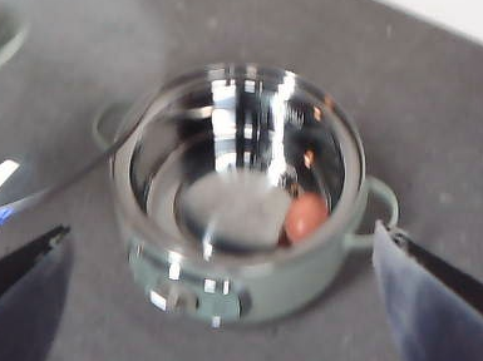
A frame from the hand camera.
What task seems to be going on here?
The gripper seems to be putting a rounded object into a cooking vessel or taking it out.
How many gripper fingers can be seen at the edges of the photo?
Two
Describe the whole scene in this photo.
A shiny metal pot with a pale green outside and side handles sits on a dark grey surface, with a small reddish-brown rounded object inside it. A dark cord or cable runs in from the left, and the tips of two gripper fingers show at the lower left and lower right. The picture is somewhat blurry.
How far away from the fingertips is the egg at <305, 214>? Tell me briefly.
Distance from the fingertips to the egg at <305, 214>: 422 millimetres.
